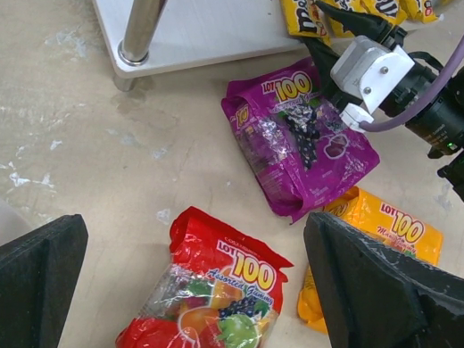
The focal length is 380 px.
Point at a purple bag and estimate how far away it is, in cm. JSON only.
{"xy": [310, 157], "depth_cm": 43.7}
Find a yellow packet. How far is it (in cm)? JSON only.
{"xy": [304, 23], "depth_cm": 42.7}
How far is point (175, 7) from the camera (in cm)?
40.4
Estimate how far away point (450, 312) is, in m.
0.061
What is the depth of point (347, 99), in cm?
32.0
